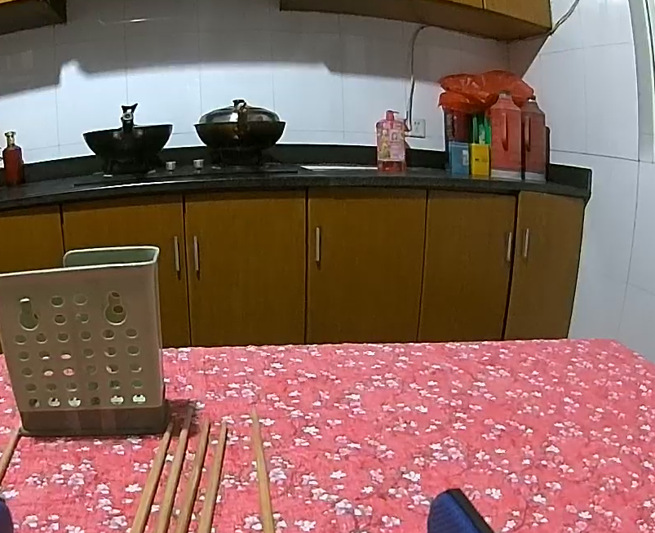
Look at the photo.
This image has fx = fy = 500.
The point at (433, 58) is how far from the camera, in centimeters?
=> It's about 219.2 centimeters away.
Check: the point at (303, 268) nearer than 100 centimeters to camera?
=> No.
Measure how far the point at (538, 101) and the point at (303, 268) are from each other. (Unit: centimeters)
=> It's about 144.0 centimeters.
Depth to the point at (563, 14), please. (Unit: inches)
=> Roughly 72.5 inches.
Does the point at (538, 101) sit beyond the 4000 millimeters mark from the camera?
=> No.
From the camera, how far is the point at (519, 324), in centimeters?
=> It's roughly 191.2 centimeters from the lens.
